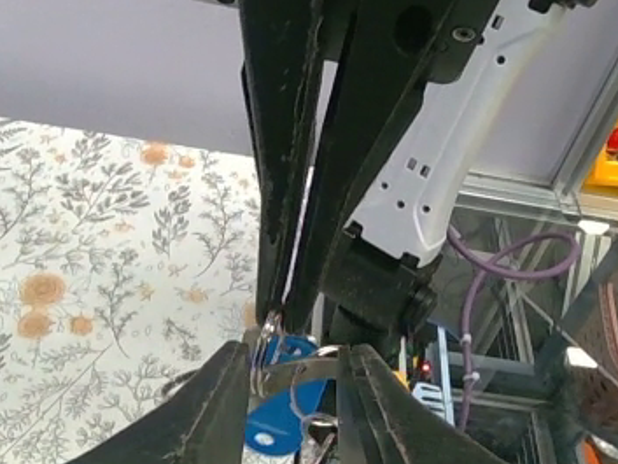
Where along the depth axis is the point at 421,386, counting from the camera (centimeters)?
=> Approximately 60.8 centimeters
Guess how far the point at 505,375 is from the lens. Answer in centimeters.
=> Approximately 63.0 centimeters
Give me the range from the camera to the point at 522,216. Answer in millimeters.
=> Approximately 824 millimeters
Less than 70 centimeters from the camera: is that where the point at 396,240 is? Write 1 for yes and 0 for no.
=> 1
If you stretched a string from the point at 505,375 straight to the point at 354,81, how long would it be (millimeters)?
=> Approximately 548 millimeters
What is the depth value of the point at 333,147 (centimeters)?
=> Approximately 14.4 centimeters
